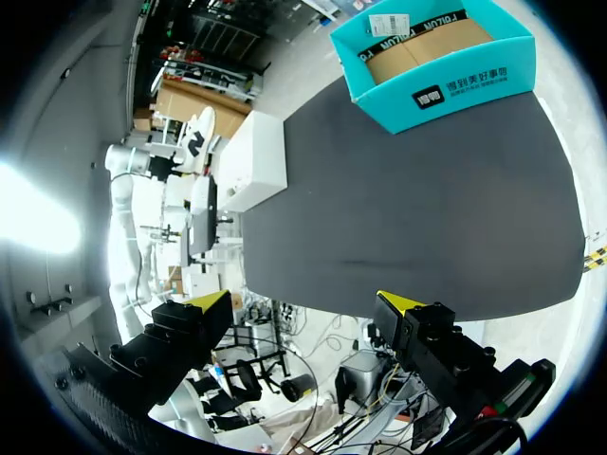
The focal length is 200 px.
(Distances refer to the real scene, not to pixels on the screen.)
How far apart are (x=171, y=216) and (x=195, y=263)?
5.317ft

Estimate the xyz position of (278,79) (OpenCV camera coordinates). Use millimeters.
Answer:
(-413, -2236, 2515)

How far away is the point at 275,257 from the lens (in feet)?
2.413

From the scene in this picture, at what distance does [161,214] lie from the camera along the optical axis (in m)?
3.247

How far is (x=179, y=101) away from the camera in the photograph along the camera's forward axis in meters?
2.479

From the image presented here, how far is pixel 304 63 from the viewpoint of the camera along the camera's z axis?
2042mm

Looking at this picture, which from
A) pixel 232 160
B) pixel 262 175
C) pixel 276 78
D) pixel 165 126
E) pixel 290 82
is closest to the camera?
pixel 262 175

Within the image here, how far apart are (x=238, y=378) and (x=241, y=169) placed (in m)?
3.384

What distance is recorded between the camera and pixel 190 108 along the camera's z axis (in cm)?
269.6

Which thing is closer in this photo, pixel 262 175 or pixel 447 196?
pixel 447 196

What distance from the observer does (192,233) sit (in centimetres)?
222.4

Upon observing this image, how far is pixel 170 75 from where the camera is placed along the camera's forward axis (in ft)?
6.607

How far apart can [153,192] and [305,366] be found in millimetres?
4722

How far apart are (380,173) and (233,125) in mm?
3655

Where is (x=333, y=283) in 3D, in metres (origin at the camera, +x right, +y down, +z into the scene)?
(0.076, 0.162, 0.516)

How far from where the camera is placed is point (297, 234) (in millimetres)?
644

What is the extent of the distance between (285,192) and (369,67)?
50.8 centimetres

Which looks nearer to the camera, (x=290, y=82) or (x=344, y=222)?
(x=344, y=222)

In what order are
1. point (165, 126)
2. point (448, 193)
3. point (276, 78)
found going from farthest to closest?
point (165, 126) → point (276, 78) → point (448, 193)

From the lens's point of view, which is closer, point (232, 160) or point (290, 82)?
point (232, 160)

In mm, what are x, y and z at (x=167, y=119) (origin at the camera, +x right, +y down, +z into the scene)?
(-2985, -2245, 3172)

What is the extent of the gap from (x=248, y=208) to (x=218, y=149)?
433.6 centimetres

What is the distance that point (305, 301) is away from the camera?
0.594 metres
